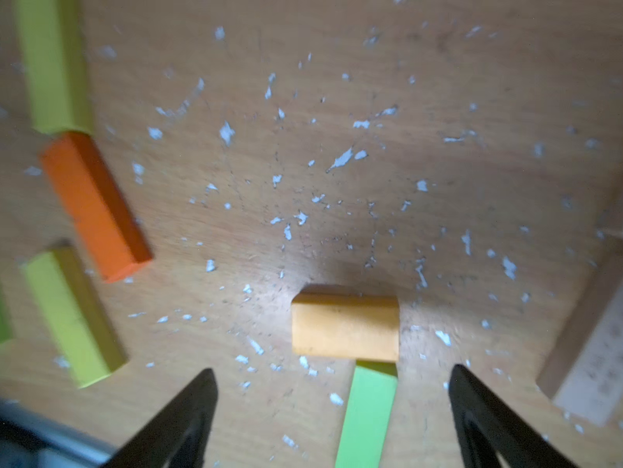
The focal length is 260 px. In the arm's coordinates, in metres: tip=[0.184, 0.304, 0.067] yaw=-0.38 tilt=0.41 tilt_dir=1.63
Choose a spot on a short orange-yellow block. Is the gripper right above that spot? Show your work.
Short orange-yellow block: pixel (345, 326)
Going straight down, the gripper lands at: (345, 324)
Gap right in the picture ≈ 0.000 m
Gap up in the picture ≈ -0.001 m
Picture right, in the arm's axes = (cos(yaw), sin(yaw)) = (cos(-0.38), sin(-0.38)) = (0.929, -0.371)
Picture up, in the arm's axes = (-sin(yaw), cos(yaw)) = (0.371, 0.929)
Move = gap right · picture right + gap up · picture up = 0.000 · (0.929, -0.371) + (-0.001) · (0.371, 0.929) = (0.000, -0.001) m
New position = tip + move = (0.184, 0.304) + (0.000, -0.001) = (0.184, 0.303) m
Length of the move = √(0.000² + (-0.001)²) = 0.001 m
Lined up (within 0.02 m)? 0.001 < 0.02, so yes
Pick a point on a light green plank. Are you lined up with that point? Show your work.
Light green plank: pixel (368, 413)
Going straight down, the gripper lands at: (345, 324)
Gap right in the picture ≈ 0.013 m
Gap up in the picture ≈ -0.051 m
Picture right, in the arm's axes = (cos(yaw), sin(yaw)) = (cos(-0.38), sin(-0.38)) = (0.929, -0.371)
Picture up, in the arm's axes = (-sin(yaw), cos(yaw)) = (0.371, 0.929)
Move = gap right · picture right + gap up · picture up = 0.013 · (0.929, -0.371) + (-0.051) · (0.371, 0.929) = (-0.007, -0.052) m
New position = tip + move = (0.184, 0.304) + (-0.007, -0.052) = (0.177, 0.252) m
Length of the move = √((-0.007)² + (-0.052)²) = 0.052 m
Lined up (within 0.02 m)? 0.052 ≥ 0.02, so no
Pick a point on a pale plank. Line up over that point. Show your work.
Pale plank: pixel (616, 344)
Going straight down, the gripper lands at: (345, 324)
Gap right in the picture ≈ 0.127 m
Gap up in the picture ≈ -0.001 m
Picture right, in the arm's axes = (cos(yaw), sin(yaw)) = (cos(-0.38), sin(-0.38)) = (0.929, -0.371)
Picture up, in the arm's axes = (-sin(yaw), cos(yaw)) = (0.371, 0.929)
Move = gap right · picture right + gap up · picture up = 0.127 · (0.929, -0.371) + (-0.001) · (0.371, 0.929) = (0.118, -0.048) m
New position = tip + move = (0.184, 0.304) + (0.118, -0.048) = (0.302, 0.256) m
Length of the move = √(0.118² + (-0.048)²) = 0.127 m
Lined up before the move (within 0.02 m)? 0.127 ≥ 0.02, so no
